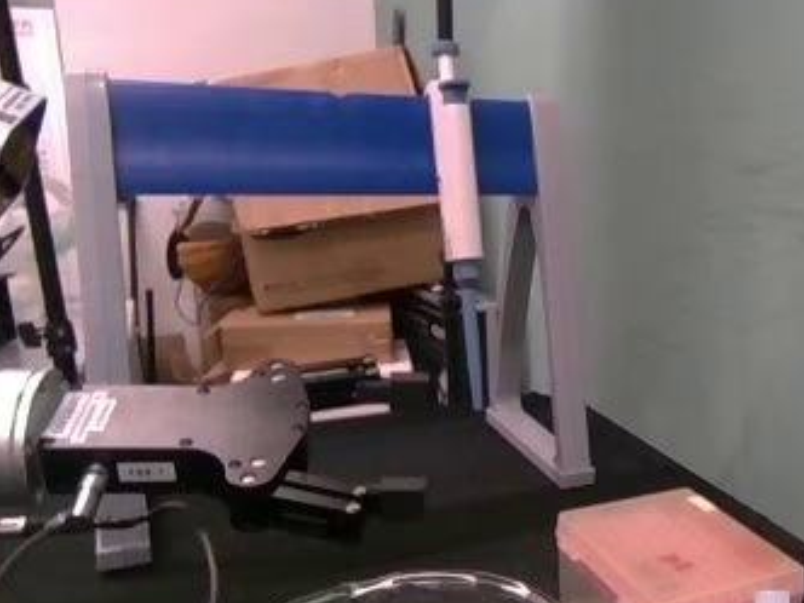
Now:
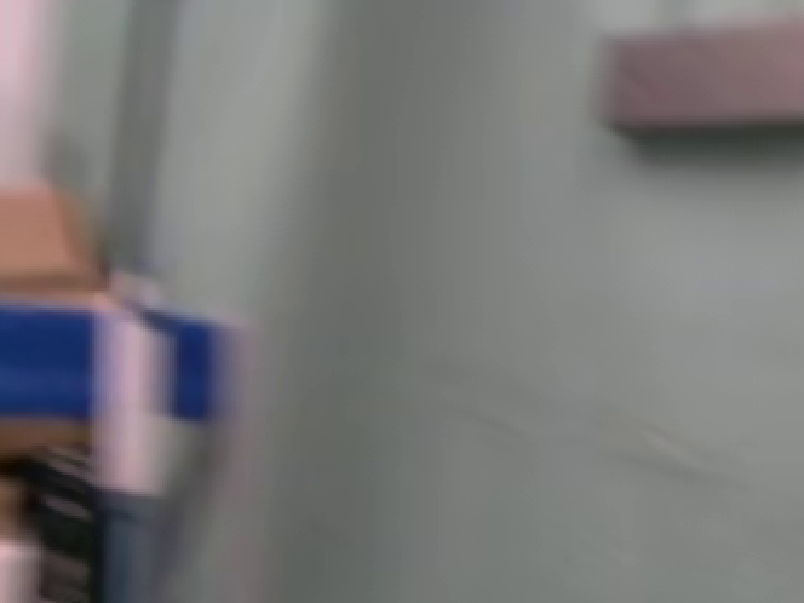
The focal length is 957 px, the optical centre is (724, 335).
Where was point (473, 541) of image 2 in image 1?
[780, 331]
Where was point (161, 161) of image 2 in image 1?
[467, 7]
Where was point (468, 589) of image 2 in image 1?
[778, 379]
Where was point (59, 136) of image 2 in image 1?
[385, 5]
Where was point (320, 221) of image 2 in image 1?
[611, 36]
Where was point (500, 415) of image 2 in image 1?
[798, 202]
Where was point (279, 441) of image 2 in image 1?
[595, 256]
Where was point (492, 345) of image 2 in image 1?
[785, 131]
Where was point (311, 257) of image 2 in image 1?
[606, 74]
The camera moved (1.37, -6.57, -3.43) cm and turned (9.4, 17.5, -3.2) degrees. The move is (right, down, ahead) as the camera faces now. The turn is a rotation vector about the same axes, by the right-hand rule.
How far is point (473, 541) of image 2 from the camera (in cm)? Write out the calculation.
Same point in image 1: (780, 331)
Lens distortion: small
With the camera's turn undone = (780, 331) rotated by (-9.4, -17.5, 3.2) degrees = (476, 488)
Shift in y = 488 - 541 = -53 px
Pixels from centre = 488 - 335 = 153 px
Depth = (focal length * move down - pixels from centre * move ahead) / shift = (957 * (-6.57) - 153 * (-3.43)) / (-53) = (-6287.49 - (-524.79)) / (-53) = -5762.7 / (-53) = 108.7 cm
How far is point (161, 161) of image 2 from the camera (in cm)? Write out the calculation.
Same point in image 1: (467, 7)
Lens distortion: small
With the camera's turn undone = (467, 7) rotated by (-9.4, -17.5, 3.2) degrees = (152, 120)
Shift in y = 120 - 161 = -41 px
Pixels from centre = 120 - 335 = -215 px
Depth = (focal length * move down - pixels from centre * move ahead) / shift = (957 * (-6.57) - (-215) * (-3.43)) / (-41) = (-6287.49 - 737.45) / (-41) = -7024.94 / (-41) = 171.3 cm
